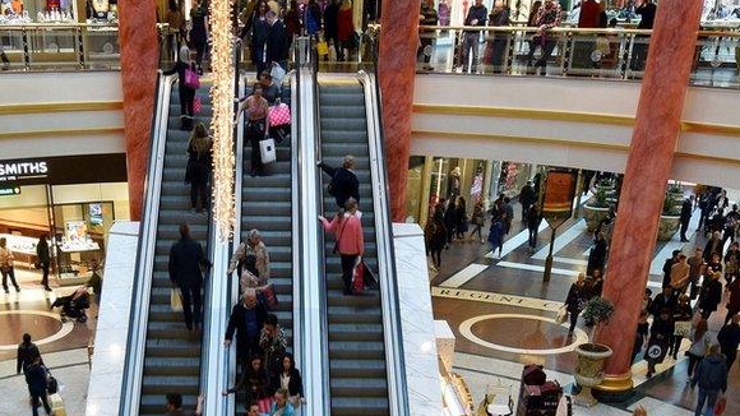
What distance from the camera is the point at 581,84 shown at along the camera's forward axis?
479 inches

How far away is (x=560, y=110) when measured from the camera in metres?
12.4

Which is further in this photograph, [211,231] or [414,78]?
[414,78]

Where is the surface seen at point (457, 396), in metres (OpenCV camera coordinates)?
(0.99, 2.18, 8.35)

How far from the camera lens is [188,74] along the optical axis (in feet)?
35.7

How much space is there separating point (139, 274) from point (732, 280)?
39.0ft

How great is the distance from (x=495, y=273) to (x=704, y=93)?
7.00 meters

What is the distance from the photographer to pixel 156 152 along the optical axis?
10.3m

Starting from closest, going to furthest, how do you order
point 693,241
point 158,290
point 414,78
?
point 158,290 → point 414,78 → point 693,241

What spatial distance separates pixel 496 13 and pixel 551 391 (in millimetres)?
7462

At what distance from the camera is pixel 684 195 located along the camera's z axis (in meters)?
22.4

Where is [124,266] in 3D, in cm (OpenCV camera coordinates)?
(-351, 83, 966)

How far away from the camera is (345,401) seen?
324 inches

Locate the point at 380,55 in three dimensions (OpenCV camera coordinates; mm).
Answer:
(188, -2864, 12852)

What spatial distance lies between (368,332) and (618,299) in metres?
4.99

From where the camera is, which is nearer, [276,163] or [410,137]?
[276,163]

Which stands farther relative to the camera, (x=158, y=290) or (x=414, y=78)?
(x=414, y=78)

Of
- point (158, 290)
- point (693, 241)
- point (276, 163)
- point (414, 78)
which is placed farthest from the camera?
point (693, 241)

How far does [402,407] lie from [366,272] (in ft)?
6.43

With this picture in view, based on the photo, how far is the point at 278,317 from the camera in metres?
8.71

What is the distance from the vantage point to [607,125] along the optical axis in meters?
12.1

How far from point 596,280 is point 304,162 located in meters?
6.42

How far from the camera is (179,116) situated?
37.9 ft
